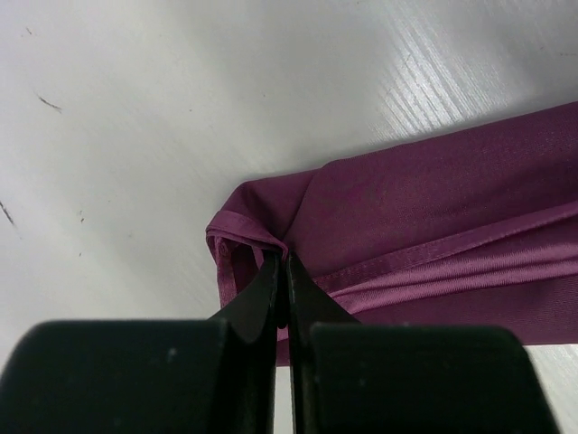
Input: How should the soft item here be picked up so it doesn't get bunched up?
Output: Pinch it gently near a corner or edge and lift slowly so the folds can fall straight.
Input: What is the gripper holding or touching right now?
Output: The edge of a maroon cloth
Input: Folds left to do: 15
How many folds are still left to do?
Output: There are 15 folds left to do.
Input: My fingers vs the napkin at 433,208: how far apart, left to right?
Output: right 5.9 cm
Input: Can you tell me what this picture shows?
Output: A black gripper is at the edge of a folded maroon cloth lying on a pale, scuffed surface.
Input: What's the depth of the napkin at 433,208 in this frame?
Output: 14.2 cm
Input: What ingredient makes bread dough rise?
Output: Yeast
